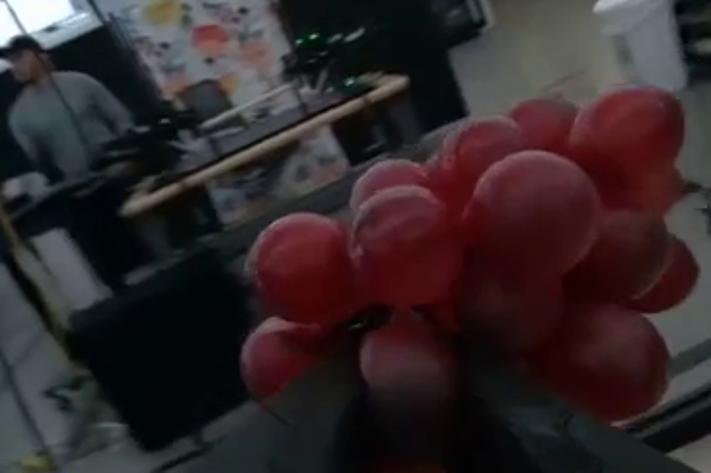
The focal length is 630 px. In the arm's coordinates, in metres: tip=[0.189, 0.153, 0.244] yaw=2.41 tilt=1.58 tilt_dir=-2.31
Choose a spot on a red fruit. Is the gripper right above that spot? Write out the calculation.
Red fruit: at (408, 234)
Spot straight below the gripper: (411, 362)
Error right in the image ~ 0.007 m
Error up in the image ~ -0.006 m (measured parallel to the ground, though from here the point appears above the landing spot)
Image right, in the arm's axes = (cos(yaw), sin(yaw)) = (cos(2.41), sin(2.41)) = (-0.744, 0.668)
Image up, in the arm's axes = (-sin(yaw), cos(yaw)) = (-0.668, -0.744)
Move = error right * image right + error up * image up = 0.007 * (-0.744, 0.668) + (-0.006) * (-0.668, -0.744) = (-0.001, 0.009) m
Target = tip + move = (0.189, 0.153) + (-0.001, 0.009) = (0.188, 0.162) m
Distance to move = sqrt((-0.001)**2 + 0.009**2) = 0.009 m
Lined up (within 0.02 m)? 0.009 < 0.02, so yes
